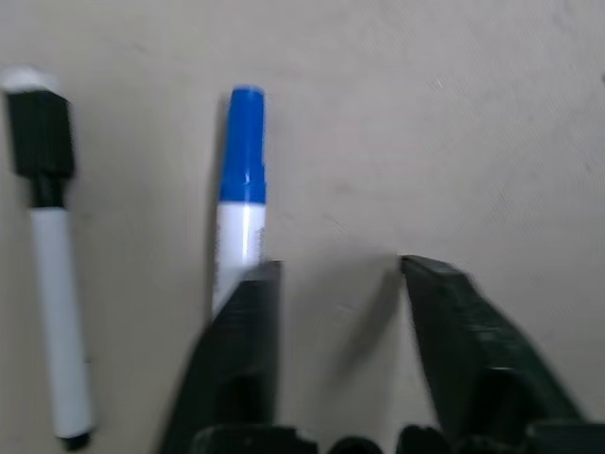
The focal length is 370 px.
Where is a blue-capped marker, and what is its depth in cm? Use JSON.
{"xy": [240, 217], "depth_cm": 10.5}
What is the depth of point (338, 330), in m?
0.11
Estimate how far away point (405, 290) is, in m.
0.11
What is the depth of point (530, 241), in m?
0.11
